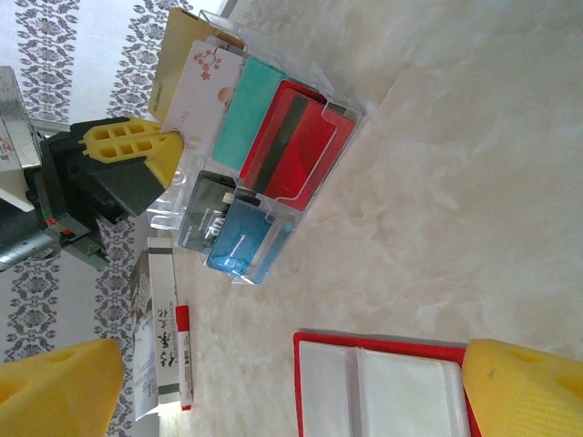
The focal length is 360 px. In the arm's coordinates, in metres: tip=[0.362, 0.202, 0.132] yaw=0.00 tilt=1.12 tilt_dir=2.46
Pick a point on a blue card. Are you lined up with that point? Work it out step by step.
Blue card: at (244, 246)
Where the gripper would land if it went straight down: (523, 322)
Error right in the picture ≈ -0.214 m
Error up in the picture ≈ 0.048 m
Picture right, in the arm's axes = (cos(yaw), sin(yaw)) = (cos(0.00), sin(0.00)) = (1.000, 0.000)
Picture up, in the arm's axes = (-sin(yaw), cos(yaw)) = (0.000, 1.000)
Move = error right × picture right + error up × picture up = -0.214 × (1.000, 0.000) + 0.048 × (0.000, 1.000) = (-0.214, 0.048) m
Target = tip + move = (0.362, 0.202) + (-0.214, 0.048) = (0.148, 0.250) m
Distance to move = √((-0.214)² + 0.048²) = 0.219 m
Lined up (within 0.02 m)? 0.219 ≥ 0.02, so no
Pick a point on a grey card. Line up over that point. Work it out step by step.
Grey card: at (205, 211)
Where the gripper would land if it went straight down: (523, 322)
Error right in the picture ≈ -0.221 m
Error up in the picture ≈ 0.078 m
Picture right, in the arm's axes = (cos(yaw), sin(yaw)) = (cos(0.00), sin(0.00)) = (1.000, 0.000)
Picture up, in the arm's axes = (-sin(yaw), cos(yaw)) = (0.000, 1.000)
Move = error right × picture right + error up × picture up = -0.221 × (1.000, 0.000) + 0.078 × (0.000, 1.000) = (-0.221, 0.078) m
Target = tip + move = (0.362, 0.202) + (-0.221, 0.078) = (0.141, 0.280) m
Distance to move = √((-0.221)² + 0.078²) = 0.234 m
Lined up before the move (within 0.02 m)? 0.234 ≥ 0.02, so no
